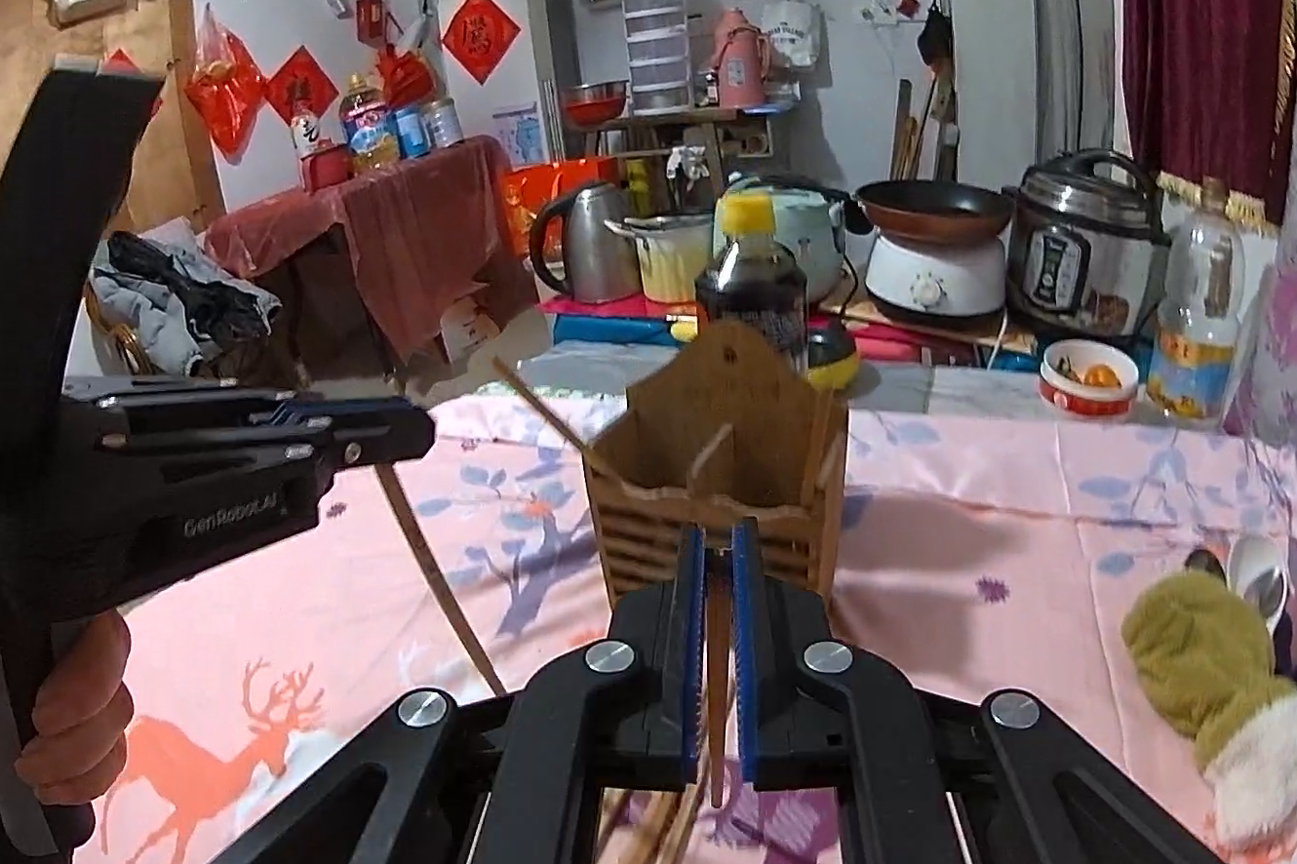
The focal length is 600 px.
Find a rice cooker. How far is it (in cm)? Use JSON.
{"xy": [1090, 245], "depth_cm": 71.8}
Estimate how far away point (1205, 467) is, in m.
0.447
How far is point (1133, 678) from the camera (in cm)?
28.2
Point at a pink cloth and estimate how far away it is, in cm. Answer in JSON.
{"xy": [999, 553], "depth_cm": 41.4}
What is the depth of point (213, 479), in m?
0.088
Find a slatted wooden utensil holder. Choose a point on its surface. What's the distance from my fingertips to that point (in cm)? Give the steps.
Where the fingertips would meet: at (725, 553), depth ≈ 12.9 cm
Slatted wooden utensil holder: at (722, 438), depth ≈ 35.6 cm
Forward = object depth - fingertip depth = 35.6 - 12.9 = 22.7 cm
Right of the fingertips ≈ 0.0 cm
Down from the fingertips ≈ -0.6 cm
Distance = sqrt(forward^2 + right^2 + down^2) = sqrt(22.7^2 + 0.0^2 + (-0.6)^2) = 22.7 cm
